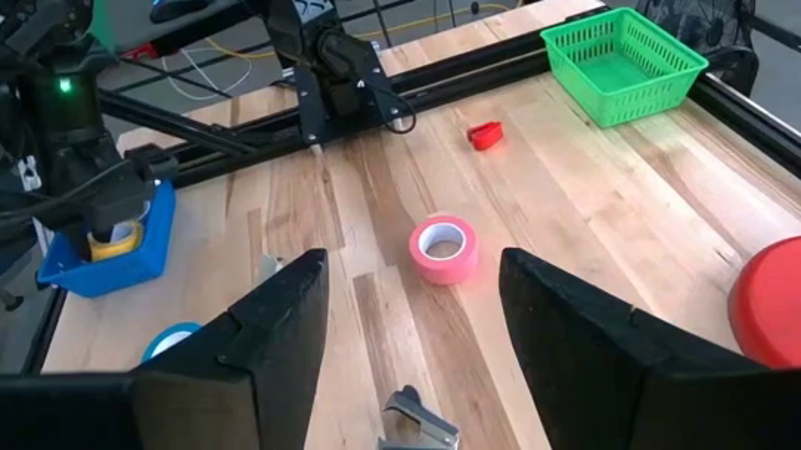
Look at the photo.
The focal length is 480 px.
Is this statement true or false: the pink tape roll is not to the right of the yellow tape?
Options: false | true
false
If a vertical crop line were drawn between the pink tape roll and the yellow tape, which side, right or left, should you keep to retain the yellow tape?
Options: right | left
left
